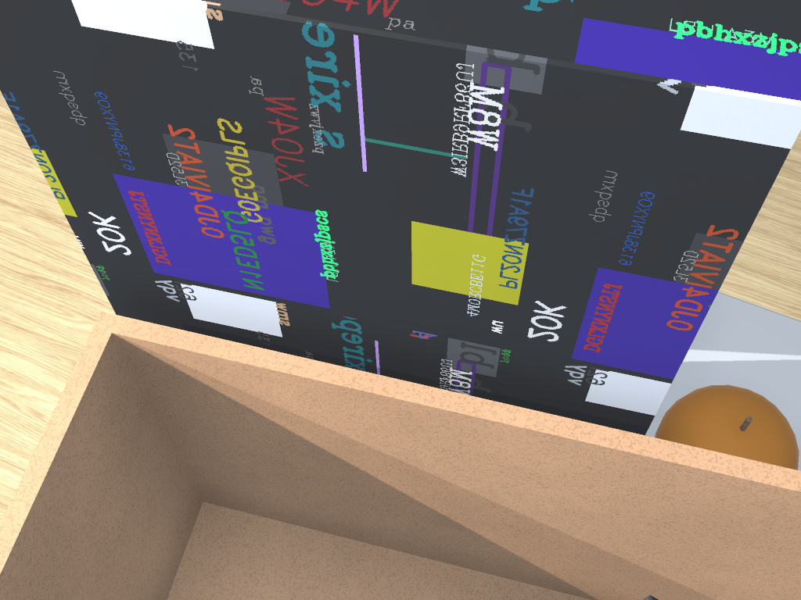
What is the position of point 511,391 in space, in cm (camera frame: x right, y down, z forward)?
(3.7, 3.1, 33.6)

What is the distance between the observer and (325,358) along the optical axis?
34.9cm

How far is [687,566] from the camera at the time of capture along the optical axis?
37.9 centimetres

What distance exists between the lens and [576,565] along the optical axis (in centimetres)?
41.2

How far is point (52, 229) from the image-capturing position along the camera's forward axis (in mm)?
1533

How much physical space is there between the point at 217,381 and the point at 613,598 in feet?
0.688

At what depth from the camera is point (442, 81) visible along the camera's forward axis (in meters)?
0.217

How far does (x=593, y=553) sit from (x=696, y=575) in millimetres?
40

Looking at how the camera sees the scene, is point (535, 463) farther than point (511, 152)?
Yes

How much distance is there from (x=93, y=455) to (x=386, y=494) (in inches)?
4.63

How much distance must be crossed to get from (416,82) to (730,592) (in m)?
0.269

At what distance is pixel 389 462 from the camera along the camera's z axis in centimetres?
36.7

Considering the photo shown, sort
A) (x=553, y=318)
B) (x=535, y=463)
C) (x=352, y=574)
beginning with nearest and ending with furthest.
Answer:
1. (x=553, y=318)
2. (x=535, y=463)
3. (x=352, y=574)

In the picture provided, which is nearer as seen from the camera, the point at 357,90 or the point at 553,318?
the point at 357,90

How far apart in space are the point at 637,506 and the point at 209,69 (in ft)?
0.683

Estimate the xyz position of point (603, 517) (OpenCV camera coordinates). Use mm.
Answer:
(73, 78, 359)

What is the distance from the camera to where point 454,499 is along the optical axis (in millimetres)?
383

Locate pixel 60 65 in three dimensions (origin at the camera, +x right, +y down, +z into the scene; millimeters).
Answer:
(-83, -57, 244)

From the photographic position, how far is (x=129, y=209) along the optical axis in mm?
295

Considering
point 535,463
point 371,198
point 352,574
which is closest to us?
point 371,198

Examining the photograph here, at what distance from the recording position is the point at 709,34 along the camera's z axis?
0.681 feet

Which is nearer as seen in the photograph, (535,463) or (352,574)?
(535,463)

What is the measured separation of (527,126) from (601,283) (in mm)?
63
